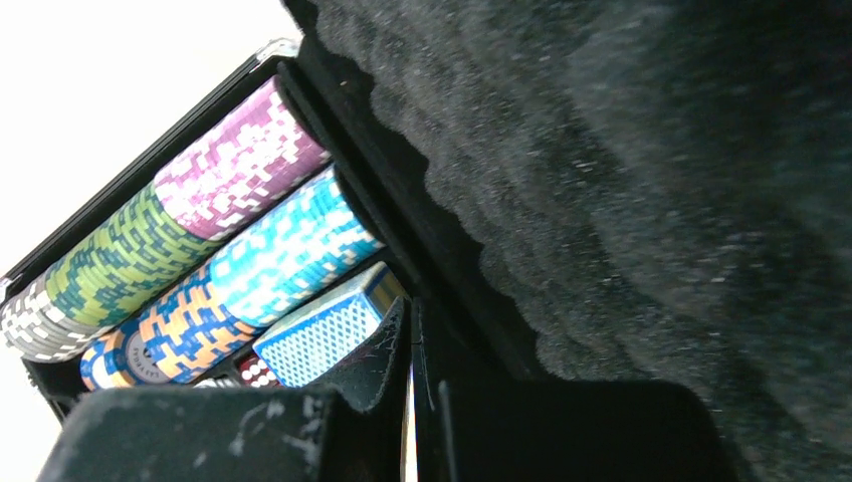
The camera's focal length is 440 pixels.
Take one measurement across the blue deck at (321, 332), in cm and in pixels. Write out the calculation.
Physical size ≈ 6.2 cm
Edge pixels: (270, 370), (395, 279)
Size in the image = √((395 − 270)² + (370 − 279)²) = 155 px
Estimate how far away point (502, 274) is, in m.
0.148
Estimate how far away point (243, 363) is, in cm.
20.0
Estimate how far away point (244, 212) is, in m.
0.183
